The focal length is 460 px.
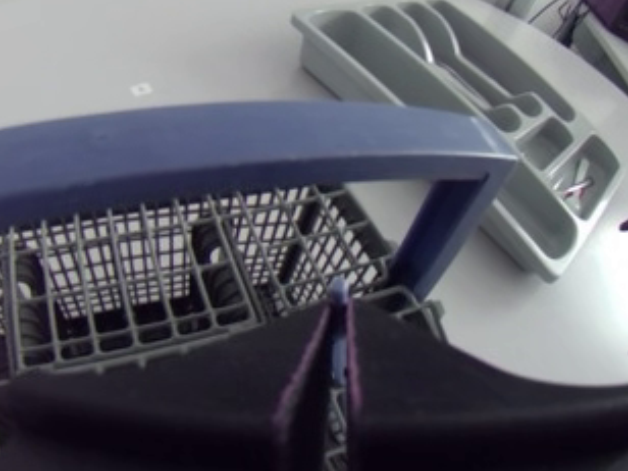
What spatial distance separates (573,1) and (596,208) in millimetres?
1122

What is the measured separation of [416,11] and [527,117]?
0.695 ft

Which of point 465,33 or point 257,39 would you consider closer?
point 257,39

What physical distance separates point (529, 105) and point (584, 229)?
0.608 ft

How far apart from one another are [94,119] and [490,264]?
35.8cm

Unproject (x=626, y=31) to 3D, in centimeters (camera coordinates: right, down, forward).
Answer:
(88.0, -55.9, 99.0)

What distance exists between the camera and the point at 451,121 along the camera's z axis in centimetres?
11.0

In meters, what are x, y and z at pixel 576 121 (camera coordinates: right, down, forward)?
(0.324, -0.136, 0.494)

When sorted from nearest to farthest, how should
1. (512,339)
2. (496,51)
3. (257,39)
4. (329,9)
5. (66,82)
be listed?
1. (512,339)
2. (66,82)
3. (329,9)
4. (257,39)
5. (496,51)

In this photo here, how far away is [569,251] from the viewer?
0.360 m

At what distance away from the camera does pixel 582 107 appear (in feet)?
2.054

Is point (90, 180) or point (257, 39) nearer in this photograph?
point (90, 180)

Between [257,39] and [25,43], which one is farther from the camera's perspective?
[257,39]

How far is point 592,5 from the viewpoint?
41.40 inches

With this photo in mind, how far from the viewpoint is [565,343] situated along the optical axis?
34.3 cm

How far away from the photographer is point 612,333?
362 mm

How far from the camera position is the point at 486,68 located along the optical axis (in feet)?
1.866

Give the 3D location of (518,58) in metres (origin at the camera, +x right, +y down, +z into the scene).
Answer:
(0.270, -0.231, 0.535)

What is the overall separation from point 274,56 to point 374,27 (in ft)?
0.374

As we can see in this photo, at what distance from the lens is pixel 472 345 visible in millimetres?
323

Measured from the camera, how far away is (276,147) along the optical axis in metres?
0.080

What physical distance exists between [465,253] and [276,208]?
233 mm

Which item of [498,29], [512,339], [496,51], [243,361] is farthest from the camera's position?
[498,29]
